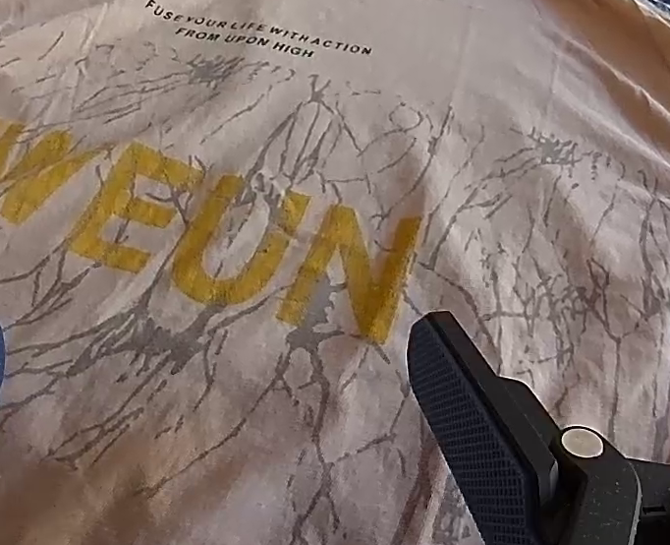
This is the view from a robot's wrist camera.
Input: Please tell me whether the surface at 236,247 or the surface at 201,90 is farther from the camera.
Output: The surface at 201,90.
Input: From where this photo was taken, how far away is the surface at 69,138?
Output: 0.249 m.
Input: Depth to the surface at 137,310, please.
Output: 0.201 m.
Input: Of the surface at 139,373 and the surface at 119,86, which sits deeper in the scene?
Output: The surface at 119,86.
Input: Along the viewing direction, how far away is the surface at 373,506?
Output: 0.173 m.
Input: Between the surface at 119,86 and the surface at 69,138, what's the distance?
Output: 0.044 m.
